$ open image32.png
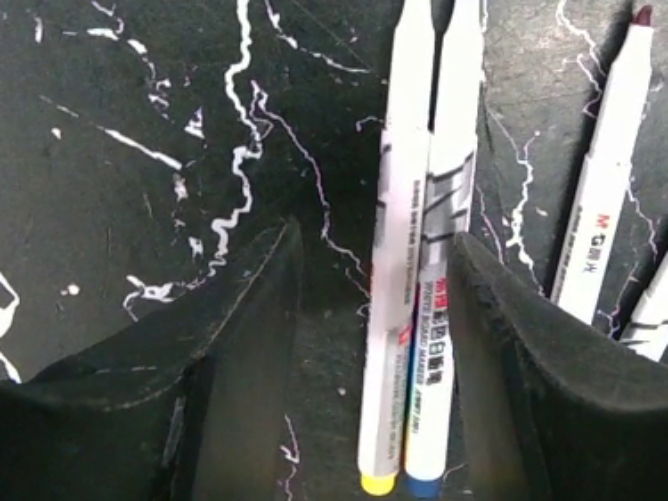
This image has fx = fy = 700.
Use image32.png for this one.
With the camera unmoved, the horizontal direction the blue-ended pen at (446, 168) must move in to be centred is left.
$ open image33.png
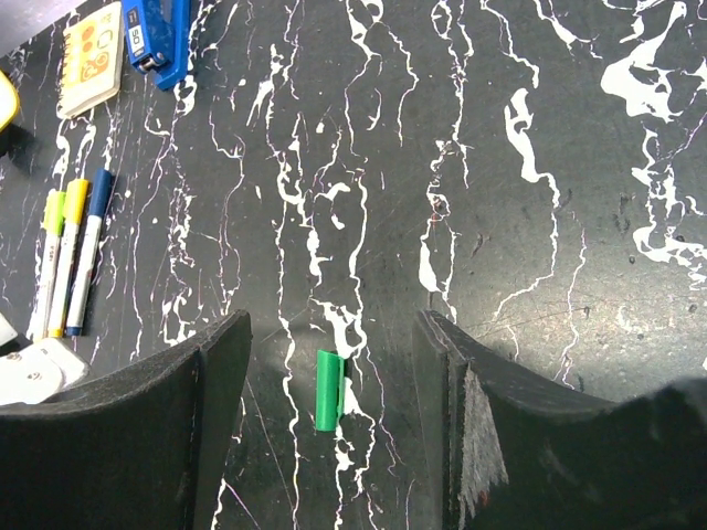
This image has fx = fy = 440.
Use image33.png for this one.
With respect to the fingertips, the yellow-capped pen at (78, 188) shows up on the left side of the frame.
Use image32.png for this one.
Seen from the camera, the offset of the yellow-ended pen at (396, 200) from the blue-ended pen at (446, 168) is 1.0 cm to the left, 0.7 cm down and 0.1 cm forward.
